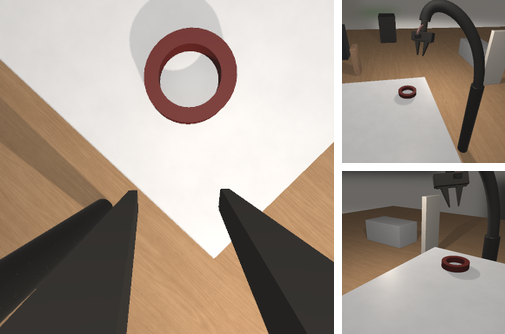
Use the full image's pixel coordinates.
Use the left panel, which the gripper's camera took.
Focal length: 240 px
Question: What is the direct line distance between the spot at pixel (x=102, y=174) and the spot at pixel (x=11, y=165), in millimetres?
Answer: ~405 millimetres

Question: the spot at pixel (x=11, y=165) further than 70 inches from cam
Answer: no

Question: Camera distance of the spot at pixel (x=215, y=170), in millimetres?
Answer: ~329 millimetres

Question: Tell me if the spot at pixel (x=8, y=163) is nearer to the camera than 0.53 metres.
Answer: no

